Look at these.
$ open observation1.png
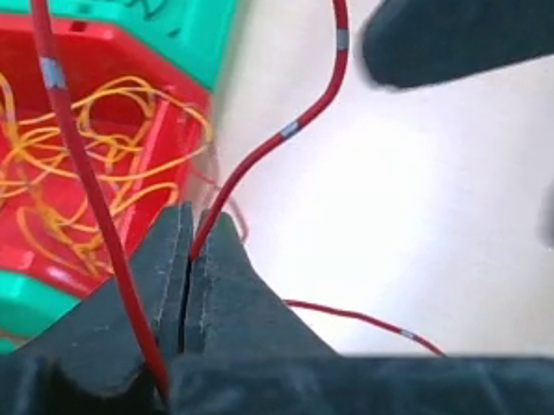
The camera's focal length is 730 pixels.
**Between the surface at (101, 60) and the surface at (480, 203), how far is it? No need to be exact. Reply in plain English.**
Just about 8 inches.

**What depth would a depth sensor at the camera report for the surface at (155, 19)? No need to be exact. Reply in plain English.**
Its depth is about 16 inches.

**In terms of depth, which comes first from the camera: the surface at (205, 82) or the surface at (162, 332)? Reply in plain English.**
the surface at (162, 332)

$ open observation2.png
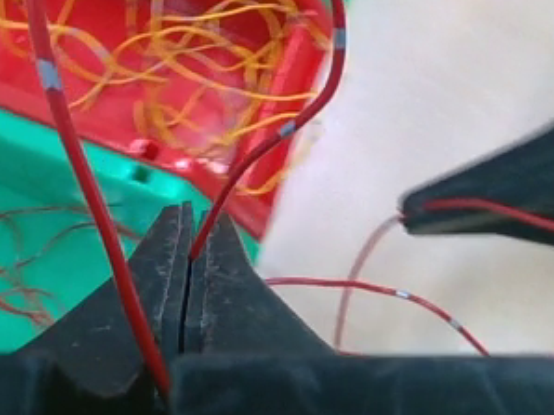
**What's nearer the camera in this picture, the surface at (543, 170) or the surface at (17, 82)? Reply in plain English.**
Pretty sure it's the surface at (543, 170).

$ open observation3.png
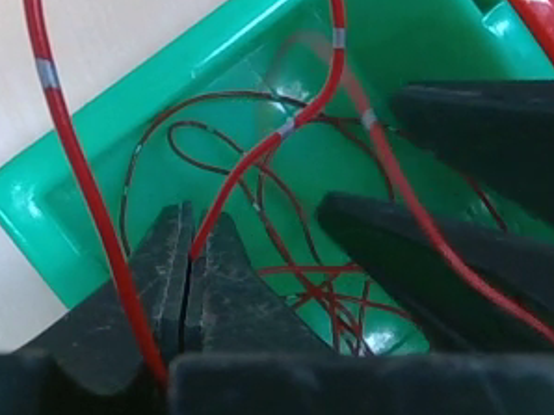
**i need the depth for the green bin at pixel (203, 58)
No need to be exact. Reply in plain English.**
Close to 6 inches.

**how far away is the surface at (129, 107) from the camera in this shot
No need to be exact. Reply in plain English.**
About 6 inches.

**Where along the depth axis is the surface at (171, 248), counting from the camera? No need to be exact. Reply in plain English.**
Somewhere near 5 inches.

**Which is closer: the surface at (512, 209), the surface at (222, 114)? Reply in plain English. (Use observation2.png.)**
It looks like the surface at (512, 209) is nearer.

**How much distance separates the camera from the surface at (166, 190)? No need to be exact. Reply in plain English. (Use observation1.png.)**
Depth: 13 inches.

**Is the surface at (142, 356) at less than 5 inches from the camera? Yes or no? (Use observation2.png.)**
Yes.

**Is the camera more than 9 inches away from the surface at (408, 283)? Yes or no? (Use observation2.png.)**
Yes.

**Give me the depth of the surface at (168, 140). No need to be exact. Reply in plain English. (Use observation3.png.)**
It's about 9 inches away.

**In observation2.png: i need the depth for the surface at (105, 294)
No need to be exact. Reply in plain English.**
The surface at (105, 294) sits about 4 inches away.

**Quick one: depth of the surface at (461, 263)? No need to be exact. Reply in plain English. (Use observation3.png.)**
About 5 inches.

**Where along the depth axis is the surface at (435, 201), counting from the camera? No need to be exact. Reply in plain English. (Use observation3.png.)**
Around 9 inches.

